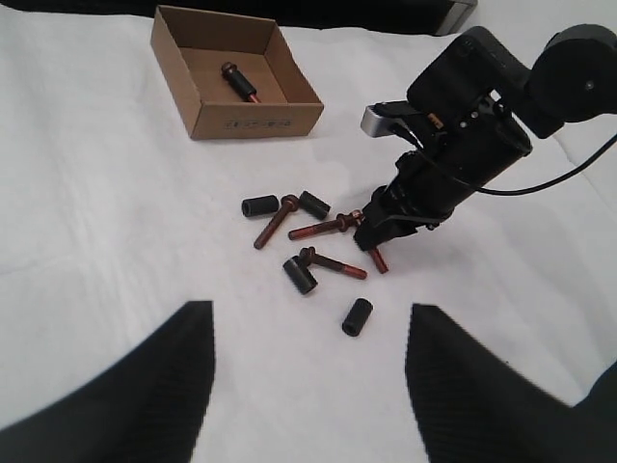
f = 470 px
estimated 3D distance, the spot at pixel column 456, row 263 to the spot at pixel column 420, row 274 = 6 cm
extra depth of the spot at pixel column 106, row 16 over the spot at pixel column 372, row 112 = 14 cm
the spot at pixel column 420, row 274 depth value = 51 cm
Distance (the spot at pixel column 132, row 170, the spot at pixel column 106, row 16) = 21 cm
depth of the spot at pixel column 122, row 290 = 37 cm
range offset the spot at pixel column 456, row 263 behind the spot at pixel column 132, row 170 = 11 cm
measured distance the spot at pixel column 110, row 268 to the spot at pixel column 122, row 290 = 2 cm
